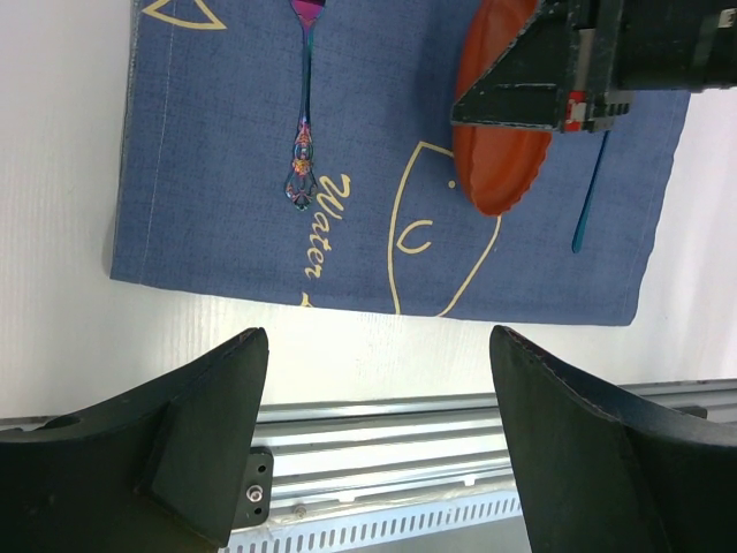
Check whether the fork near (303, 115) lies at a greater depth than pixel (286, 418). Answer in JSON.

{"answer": false}

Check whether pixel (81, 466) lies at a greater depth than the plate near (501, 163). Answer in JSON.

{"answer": false}

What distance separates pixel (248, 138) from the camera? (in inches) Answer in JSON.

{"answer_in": 12.8}

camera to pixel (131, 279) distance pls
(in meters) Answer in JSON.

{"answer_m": 0.312}

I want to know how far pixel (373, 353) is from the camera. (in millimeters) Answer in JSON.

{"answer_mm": 406}

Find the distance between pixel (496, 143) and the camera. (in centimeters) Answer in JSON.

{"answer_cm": 36.0}

